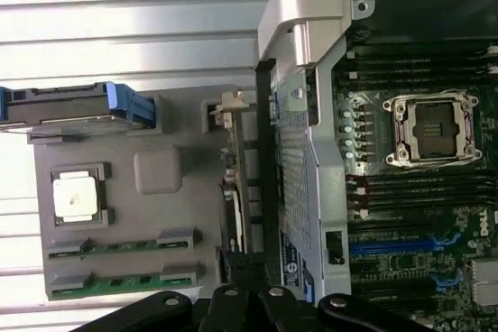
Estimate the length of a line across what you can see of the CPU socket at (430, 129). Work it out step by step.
True size ~ 8.2 cm
Edges: (394, 132), (471, 126)
Size in pixels = sqrt((471 - 394)**2 + (132 - 126)**2) = 77 px
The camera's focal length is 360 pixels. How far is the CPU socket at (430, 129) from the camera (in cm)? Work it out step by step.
Depth = focal length * true size / size in pixels = 360 * 8.2 / 77 = 38.3 cm
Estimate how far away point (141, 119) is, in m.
0.290
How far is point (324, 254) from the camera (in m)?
0.211
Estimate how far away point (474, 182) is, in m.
0.363
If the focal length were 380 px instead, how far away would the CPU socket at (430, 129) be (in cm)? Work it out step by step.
Depth = focal length * true size / size in pixels = 380 * 8.2 / 77 = 40.5 cm
